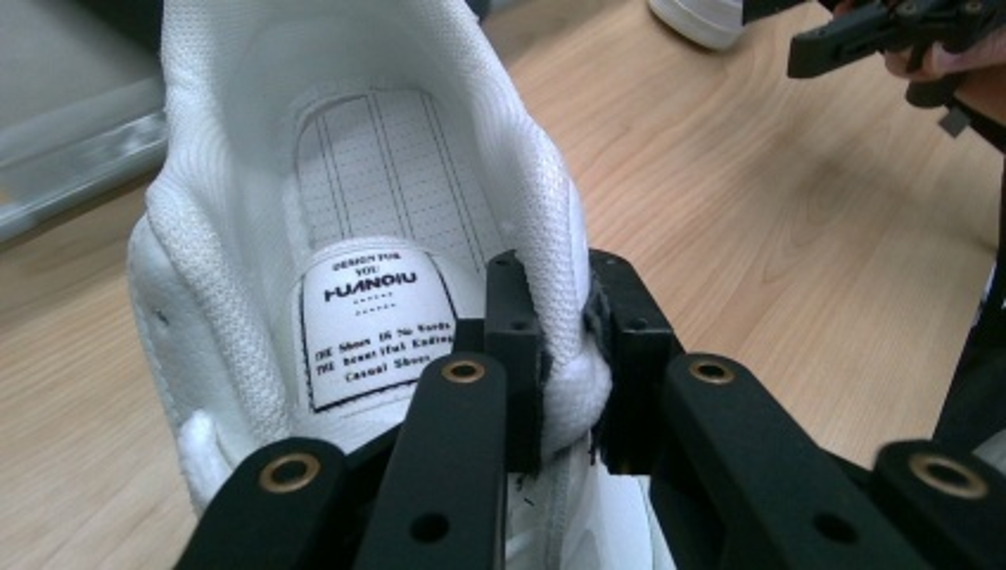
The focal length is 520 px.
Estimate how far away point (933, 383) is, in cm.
31.8
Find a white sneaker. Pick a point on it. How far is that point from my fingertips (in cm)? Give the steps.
Where the fingertips would meet: at (549, 294), depth ≈ 11.2 cm
White sneaker: at (717, 34), depth ≈ 38.7 cm
Ahead = object depth - fingertip depth = 38.7 - 11.2 = 27.5 cm
Right of the fingertips ≈ 15.2 cm
Down from the fingertips ≈ -19.2 cm
Straight-line distance = √(ahead² + right² + down²) = √(27.5² + 15.2² + (-19.2)²) = 36.8 cm
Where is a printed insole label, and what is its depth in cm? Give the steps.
Pixel: (376, 298)
Edges: (303, 341), (450, 295)
Size in the image = √((450 - 303)² + (341 - 295)²) = 154 px
Physical size ≈ 3.2 cm
Distance = focal length × physical size / size in the image = 520 × 3.2 / 154 = 10.8 cm
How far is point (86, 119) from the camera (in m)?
0.226
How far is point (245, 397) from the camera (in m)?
0.094
